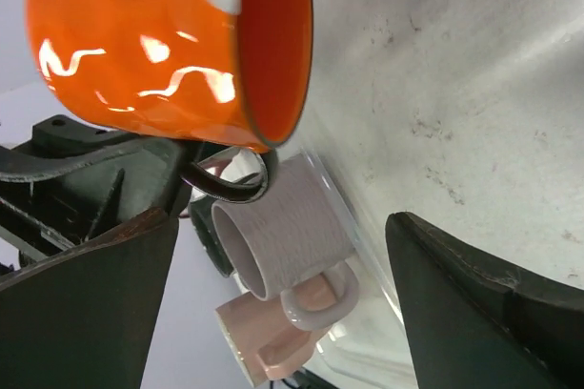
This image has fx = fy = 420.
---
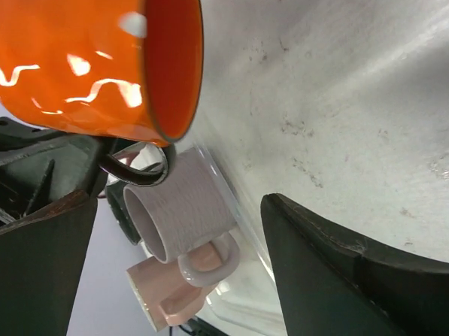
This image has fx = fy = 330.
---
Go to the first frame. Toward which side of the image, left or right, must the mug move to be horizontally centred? Right
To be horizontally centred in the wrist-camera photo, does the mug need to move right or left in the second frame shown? Right
